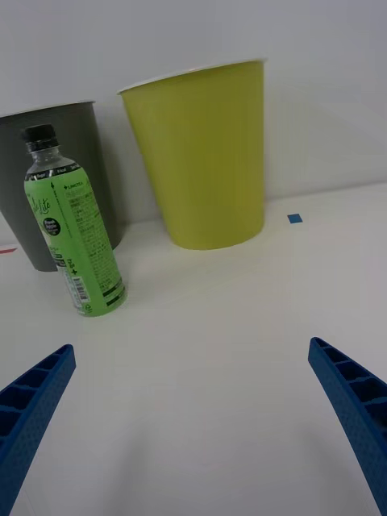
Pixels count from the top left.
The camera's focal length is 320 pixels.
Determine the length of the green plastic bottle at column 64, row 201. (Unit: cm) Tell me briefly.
20.5cm or so.
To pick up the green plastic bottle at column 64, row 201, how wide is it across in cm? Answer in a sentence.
It measures about 6.1cm.
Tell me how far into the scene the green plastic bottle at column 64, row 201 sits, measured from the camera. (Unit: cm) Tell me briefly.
About 30.3cm from the camera.
